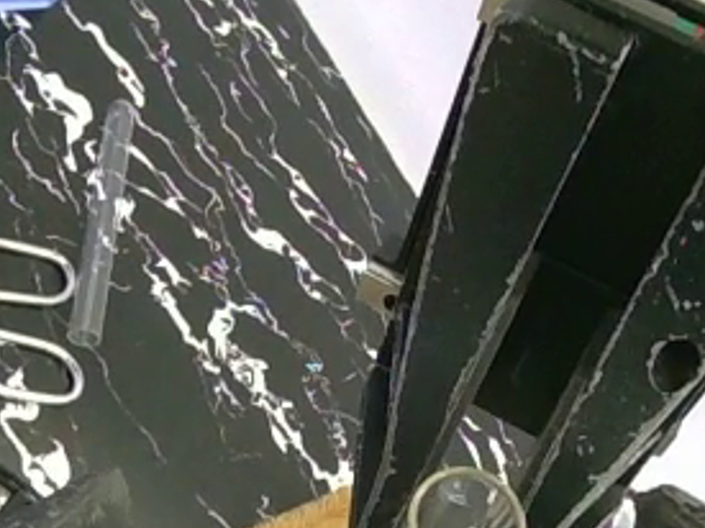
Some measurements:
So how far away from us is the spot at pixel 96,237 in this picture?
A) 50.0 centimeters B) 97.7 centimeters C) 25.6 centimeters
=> A
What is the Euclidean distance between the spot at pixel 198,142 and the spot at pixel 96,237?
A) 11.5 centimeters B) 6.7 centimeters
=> A
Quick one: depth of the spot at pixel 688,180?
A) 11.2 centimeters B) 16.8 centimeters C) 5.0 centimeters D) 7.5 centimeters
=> B
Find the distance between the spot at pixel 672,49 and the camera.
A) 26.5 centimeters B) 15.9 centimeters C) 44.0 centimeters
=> B
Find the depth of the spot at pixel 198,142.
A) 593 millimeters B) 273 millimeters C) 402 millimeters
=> A
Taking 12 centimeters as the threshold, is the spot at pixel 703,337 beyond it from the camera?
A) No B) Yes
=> B
